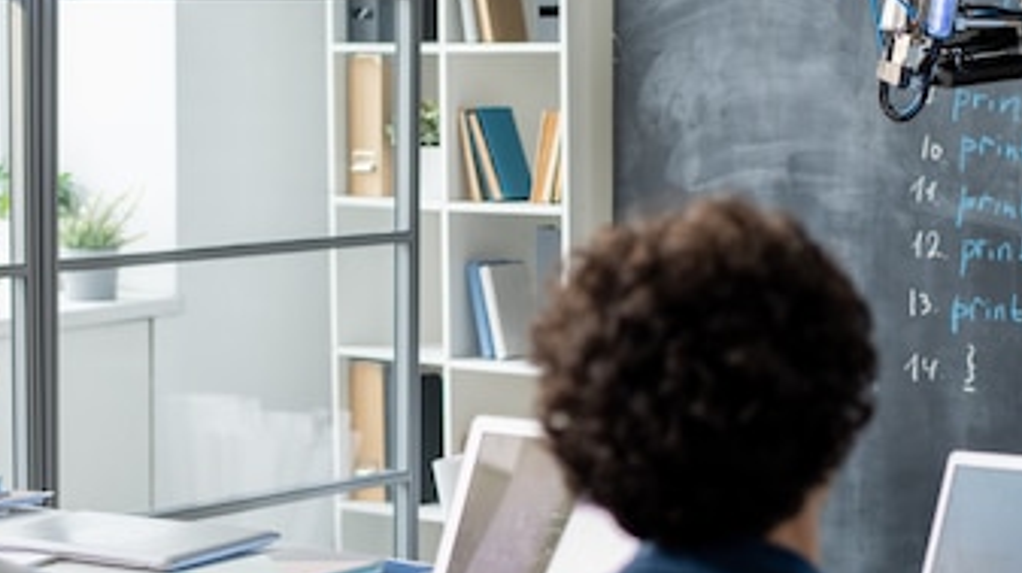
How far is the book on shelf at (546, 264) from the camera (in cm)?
592.6
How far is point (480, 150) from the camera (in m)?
5.906
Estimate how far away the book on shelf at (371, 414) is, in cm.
523.4
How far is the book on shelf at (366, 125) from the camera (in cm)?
516.4
